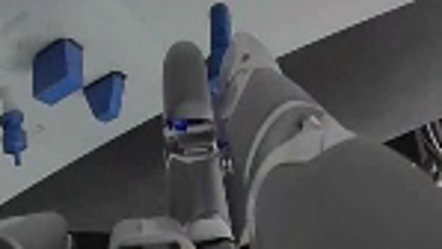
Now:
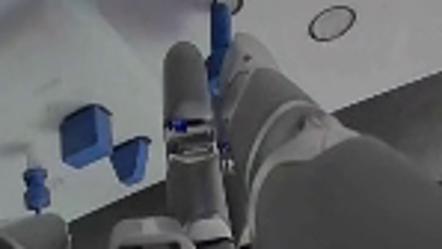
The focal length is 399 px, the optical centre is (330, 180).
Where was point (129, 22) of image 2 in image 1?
out of view
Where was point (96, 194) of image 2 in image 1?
[74, 139]
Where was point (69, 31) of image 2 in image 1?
out of view
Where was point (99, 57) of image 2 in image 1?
out of view
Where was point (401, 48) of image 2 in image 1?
out of view
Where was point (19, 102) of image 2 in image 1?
out of view
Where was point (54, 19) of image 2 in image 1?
out of view
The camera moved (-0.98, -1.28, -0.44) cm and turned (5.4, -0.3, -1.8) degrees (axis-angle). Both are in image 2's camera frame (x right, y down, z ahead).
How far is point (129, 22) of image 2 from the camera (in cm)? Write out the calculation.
Same point in image 1: out of view, so can't triangulate
Depth by eye ~ 13.3 cm
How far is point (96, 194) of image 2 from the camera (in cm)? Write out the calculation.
Same point in image 1: (74, 139)
Lens distortion: too large to triangulate
Depth by eye ~ 25.5 cm
